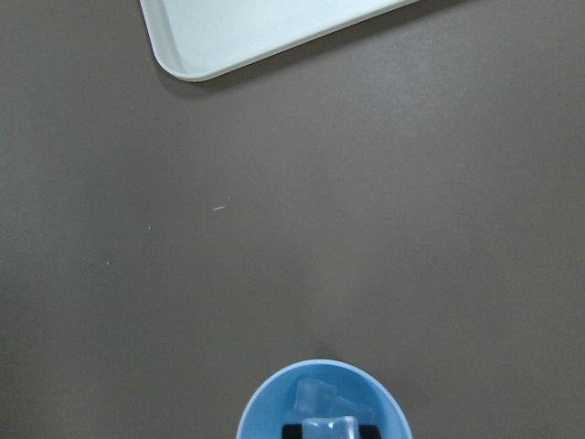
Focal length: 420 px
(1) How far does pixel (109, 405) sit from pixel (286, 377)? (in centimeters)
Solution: 13.9 cm or so.
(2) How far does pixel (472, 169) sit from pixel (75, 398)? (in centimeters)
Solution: 30.5 cm or so.
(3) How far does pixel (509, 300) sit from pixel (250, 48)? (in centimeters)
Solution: 25.0 cm or so.
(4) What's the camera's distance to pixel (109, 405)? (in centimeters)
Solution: Somewhere near 27.9 cm.
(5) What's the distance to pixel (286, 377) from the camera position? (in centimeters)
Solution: It's 21.8 cm away.
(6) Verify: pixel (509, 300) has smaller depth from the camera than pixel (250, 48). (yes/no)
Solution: yes
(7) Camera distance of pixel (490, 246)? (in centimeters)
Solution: It's about 26.8 cm away.
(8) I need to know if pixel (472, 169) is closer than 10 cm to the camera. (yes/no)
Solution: no
